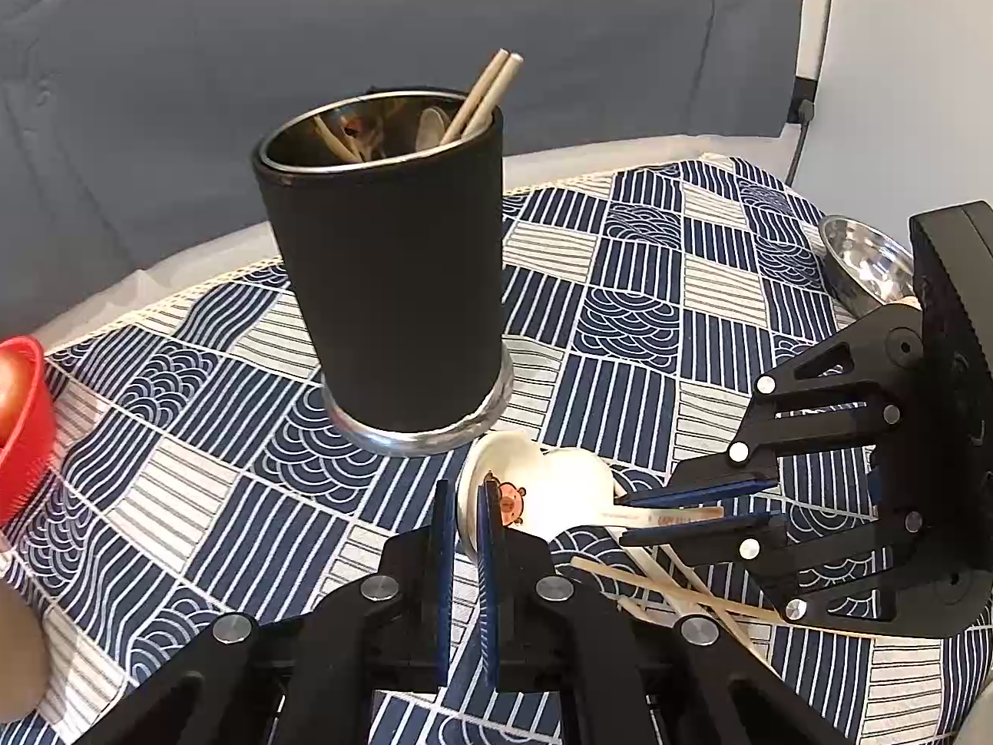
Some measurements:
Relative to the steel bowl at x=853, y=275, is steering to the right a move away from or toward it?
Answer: toward
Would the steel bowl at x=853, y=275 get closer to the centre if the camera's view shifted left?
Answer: no
